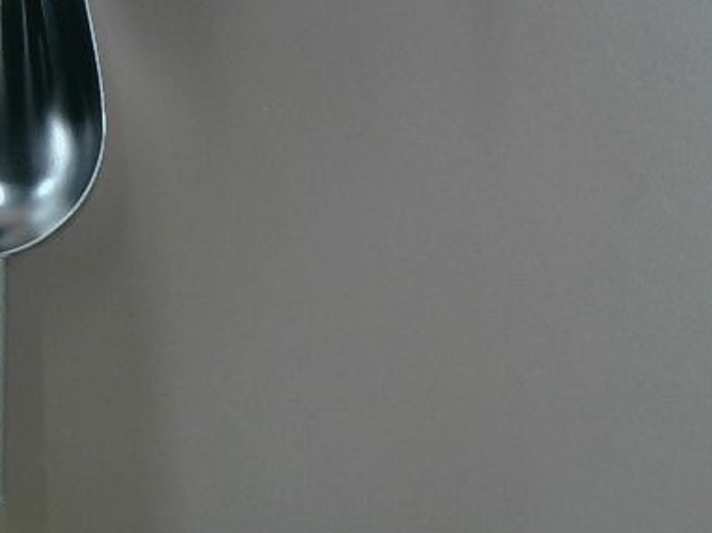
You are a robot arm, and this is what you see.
[request] Need depth of the spot at (491, 69) from the camera. Answer in centimeters. Number only.
[reply] 37.0
[request] Quick one: depth of the spot at (144, 81)? Answer in centimeters. Number only.
[reply] 36.0
[request] Could you work out the distance between the spot at (476, 90) and the spot at (271, 47)? Answer in centimeters. Number only.
[reply] 9.0
[request] What depth would a depth sensor at the camera report for the spot at (476, 90)? Answer in centimeters. Number only.
[reply] 37.1
